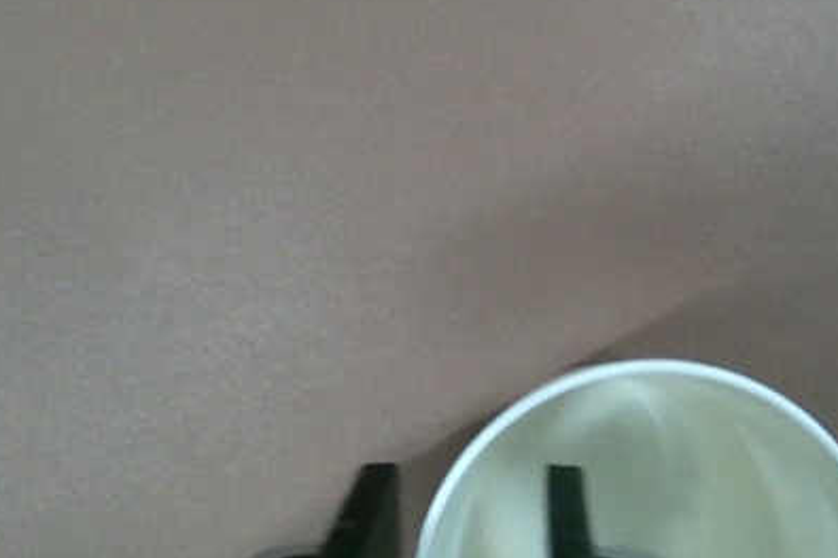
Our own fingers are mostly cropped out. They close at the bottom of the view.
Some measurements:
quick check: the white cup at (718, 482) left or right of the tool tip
right
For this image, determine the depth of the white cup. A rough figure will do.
about 20 cm
